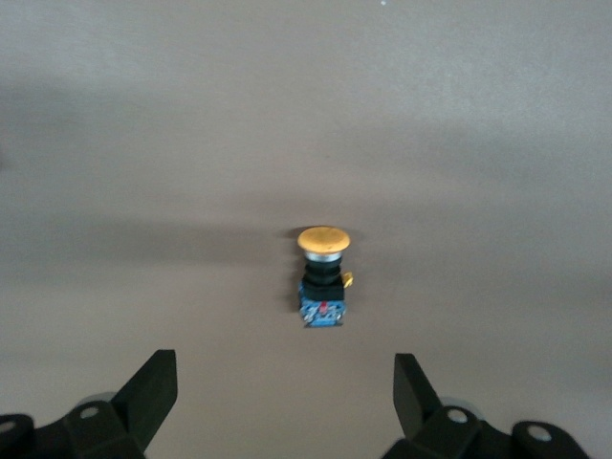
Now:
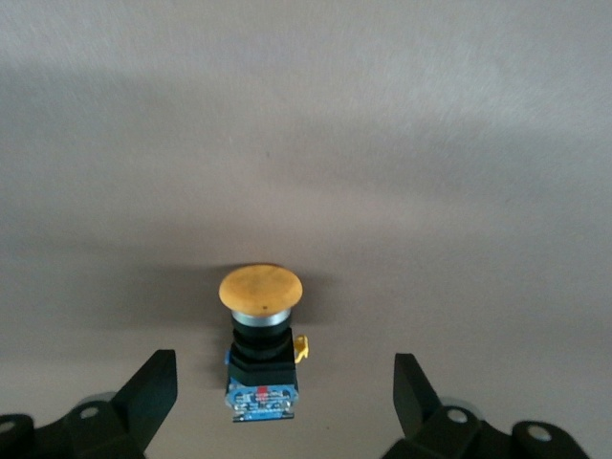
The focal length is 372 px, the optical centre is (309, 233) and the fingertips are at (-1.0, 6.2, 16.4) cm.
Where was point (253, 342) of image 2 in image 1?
[318, 272]
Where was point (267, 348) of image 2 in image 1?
[328, 276]
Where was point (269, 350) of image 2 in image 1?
[329, 277]
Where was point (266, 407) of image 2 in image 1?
[325, 317]
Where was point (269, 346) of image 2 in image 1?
[329, 275]
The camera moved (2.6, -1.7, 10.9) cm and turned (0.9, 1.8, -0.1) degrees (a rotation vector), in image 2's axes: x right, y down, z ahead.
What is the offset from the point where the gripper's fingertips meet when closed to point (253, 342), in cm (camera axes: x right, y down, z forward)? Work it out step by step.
Same point in image 1: (318, 272)
Lens distortion: small
Without the rotation = (318, 272) rotated by (-0.9, -1.8, 0.1) degrees = (306, 278)
Disparity in y = 278 - 342 = -64 px
Pixels from centre = 278 - 233 = 45 px
Depth = (focal length * move down - pixels from centre * move ahead) / disparity = (372 * (-1.7) - 45 * 10.9) / (-64) = (-632.4 - 490.5) / (-64) = -1122.9 / (-64) = 17.5 cm
Right of the camera = (x - centre x) * depth / focal length = (253 - 309) * 17.5 / 372 = -2.6 cm
Down from the camera = (y - centre y) * depth / focal length = (342 - 233) * 17.5 / 372 = 5.1 cm
Offset = (right, down, depth) - fingertips = (-2.6, 5.1, 17.5) - (-1.0, 6.2, 16.4) = (-1.6, -1.1, 1.1) cm
Would the fingertips close on that exact spot? maybe
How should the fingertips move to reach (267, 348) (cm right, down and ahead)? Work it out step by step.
Same point in image 1: (328, 276)
Lens distortion: small
Without the rotation = (328, 276) rotated by (-0.9, -1.8, 0.1) degrees = (316, 282)
Disparity in y = 282 - 348 = -66 px
Pixels from centre = 282 - 233 = 49 px
Depth = (focal length * move down - pixels from centre * move ahead) / disparity = (372 * (-1.7) - 49 * 10.9) / (-66) = (-632.4 - 534.1) / (-66) = -1166.5 / (-66) = 17.7 cm
Right of the camera = (x - centre x) * depth / focal length = (267 - 309) * 17.7 / 372 = -2.0 cm
Down from the camera = (y - centre y) * depth / focal length = (348 - 233) * 17.7 / 372 = 5.5 cm
Offset = (right, down, depth) - fingertips = (-2.0, 5.5, 17.7) - (-1.0, 6.2, 16.4) = (-1.0, -0.7, 1.3) cm
Would the fingertips close on that exact spot? maybe
